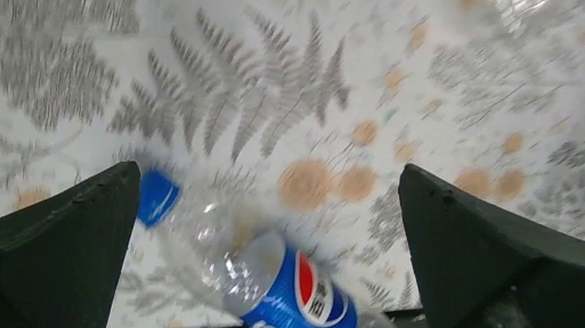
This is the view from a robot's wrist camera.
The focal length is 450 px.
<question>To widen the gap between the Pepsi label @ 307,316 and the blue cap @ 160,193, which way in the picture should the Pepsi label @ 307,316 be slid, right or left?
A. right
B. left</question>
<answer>A</answer>
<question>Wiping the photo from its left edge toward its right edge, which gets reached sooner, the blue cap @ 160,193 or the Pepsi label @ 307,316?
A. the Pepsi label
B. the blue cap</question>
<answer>B</answer>
